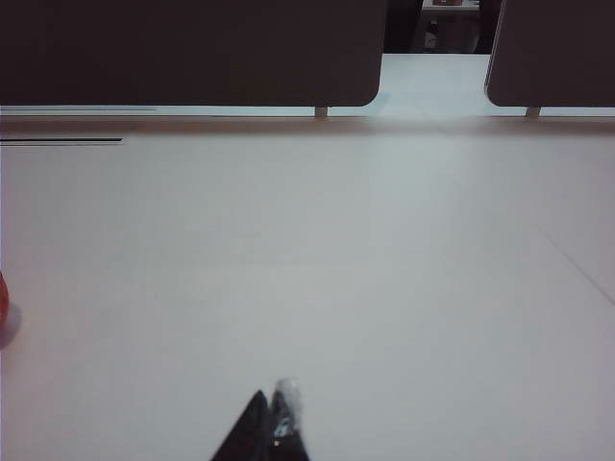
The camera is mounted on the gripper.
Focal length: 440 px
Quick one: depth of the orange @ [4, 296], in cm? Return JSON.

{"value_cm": 32.1}

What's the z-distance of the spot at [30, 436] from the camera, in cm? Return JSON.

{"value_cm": 25.2}

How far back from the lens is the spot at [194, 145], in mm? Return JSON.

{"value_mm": 689}

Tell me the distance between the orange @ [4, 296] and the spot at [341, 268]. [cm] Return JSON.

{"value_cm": 26.7}

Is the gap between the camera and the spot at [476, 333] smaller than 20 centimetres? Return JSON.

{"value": false}

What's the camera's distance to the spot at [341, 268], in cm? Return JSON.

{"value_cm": 40.6}

